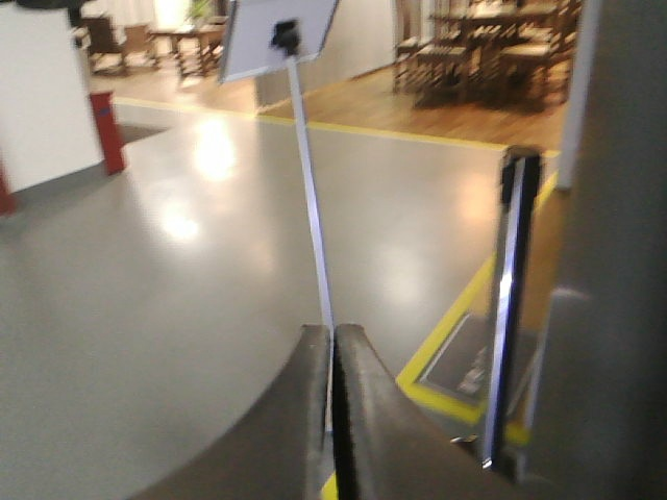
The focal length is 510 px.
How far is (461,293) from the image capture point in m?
1.969

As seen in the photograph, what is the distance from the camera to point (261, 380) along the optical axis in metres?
1.203

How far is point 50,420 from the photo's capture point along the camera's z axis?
1482 millimetres

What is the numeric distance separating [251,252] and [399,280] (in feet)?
2.162

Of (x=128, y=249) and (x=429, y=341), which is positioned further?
(x=128, y=249)

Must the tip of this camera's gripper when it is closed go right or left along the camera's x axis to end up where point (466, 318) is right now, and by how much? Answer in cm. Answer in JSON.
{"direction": "right", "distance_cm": 45.6}

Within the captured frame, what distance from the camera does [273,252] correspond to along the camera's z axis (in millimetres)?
2251

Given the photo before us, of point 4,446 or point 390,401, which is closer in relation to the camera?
point 390,401

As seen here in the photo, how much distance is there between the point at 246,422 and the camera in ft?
0.251

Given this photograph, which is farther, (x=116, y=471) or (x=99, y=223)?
(x=99, y=223)

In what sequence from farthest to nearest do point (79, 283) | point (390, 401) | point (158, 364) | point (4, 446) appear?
point (79, 283) → point (158, 364) → point (4, 446) → point (390, 401)

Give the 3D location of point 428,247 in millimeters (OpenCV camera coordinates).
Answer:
(411, 55, 2296)

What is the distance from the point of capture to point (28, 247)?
2.368 meters

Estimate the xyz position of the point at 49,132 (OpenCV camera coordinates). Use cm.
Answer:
(-155.4, -55.7, 284.5)

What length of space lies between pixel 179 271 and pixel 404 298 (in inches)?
36.53

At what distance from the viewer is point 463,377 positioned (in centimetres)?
157.6

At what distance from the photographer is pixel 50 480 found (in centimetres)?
130.8

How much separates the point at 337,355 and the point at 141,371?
1.686m

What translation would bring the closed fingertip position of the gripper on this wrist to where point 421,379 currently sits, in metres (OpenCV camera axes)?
(0.260, 0.411, 1.467)

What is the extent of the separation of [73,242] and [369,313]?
1.443 metres

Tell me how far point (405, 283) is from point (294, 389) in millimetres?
1977

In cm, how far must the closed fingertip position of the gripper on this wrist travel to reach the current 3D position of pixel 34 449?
160.1

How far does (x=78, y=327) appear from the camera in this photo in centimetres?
182.6

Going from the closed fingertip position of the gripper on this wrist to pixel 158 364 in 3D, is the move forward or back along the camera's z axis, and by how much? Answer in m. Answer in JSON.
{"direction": "forward", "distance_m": 1.522}

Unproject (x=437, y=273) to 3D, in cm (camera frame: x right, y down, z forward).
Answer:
(40.8, 15.5, 209.5)

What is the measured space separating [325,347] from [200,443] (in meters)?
1.070

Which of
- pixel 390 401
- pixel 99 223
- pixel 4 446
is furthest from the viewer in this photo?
pixel 99 223
